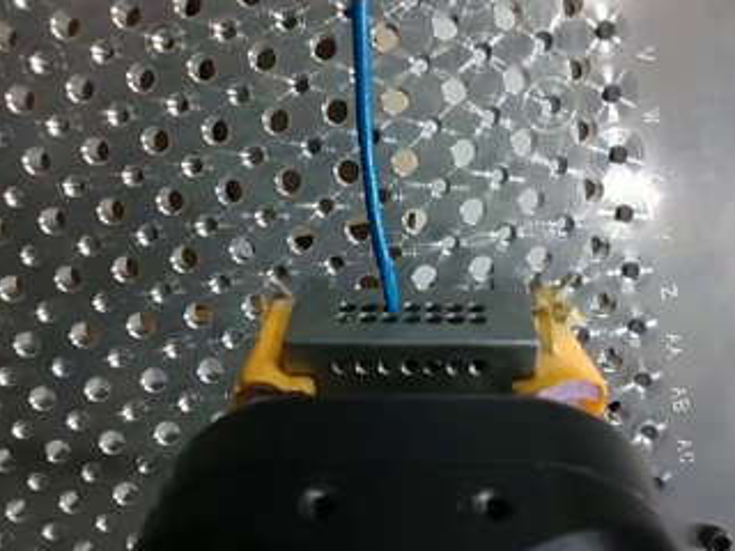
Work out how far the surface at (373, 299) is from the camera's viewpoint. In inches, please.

5.0 inches, roughly.

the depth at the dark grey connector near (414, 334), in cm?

Roughly 11.7 centimeters.

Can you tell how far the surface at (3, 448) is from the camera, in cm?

Around 25.3 centimeters.

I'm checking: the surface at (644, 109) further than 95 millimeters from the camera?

yep

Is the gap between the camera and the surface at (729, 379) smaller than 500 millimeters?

yep

